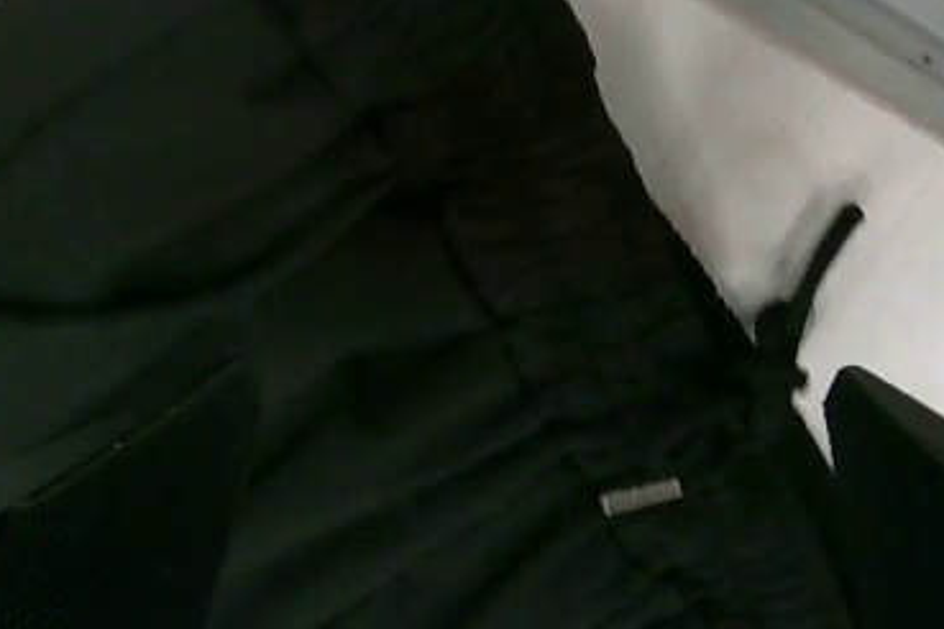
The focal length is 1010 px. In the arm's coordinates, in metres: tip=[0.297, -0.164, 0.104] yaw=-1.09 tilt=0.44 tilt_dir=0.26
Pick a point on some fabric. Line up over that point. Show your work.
Fabric: pixel (315, 152)
Spot straight below the gripper: (516, 188)
Gap right in the image ≈ -0.042 m
Gap up in the image ≈ 0.011 m
Image right, in the arm's axes = (cos(yaw), sin(yaw)) = (cos(-1.09), sin(-1.09)) = (0.462, -0.887)
Image up, in the arm's axes = (-sin(yaw), cos(yaw)) = (0.887, 0.462)
Move = gap right · image right + gap up · image up = -0.042 · (0.462, -0.887) + 0.011 · (0.887, 0.462) = (-0.010, 0.042) m
New position = tip + move = (0.297, -0.164) + (-0.010, 0.042) = (0.287, -0.122) m
Length of the move = √((-0.010)² + 0.042²) = 0.043 m
Lined up already (within 0.02 m)? 0.043 ≥ 0.02, so no
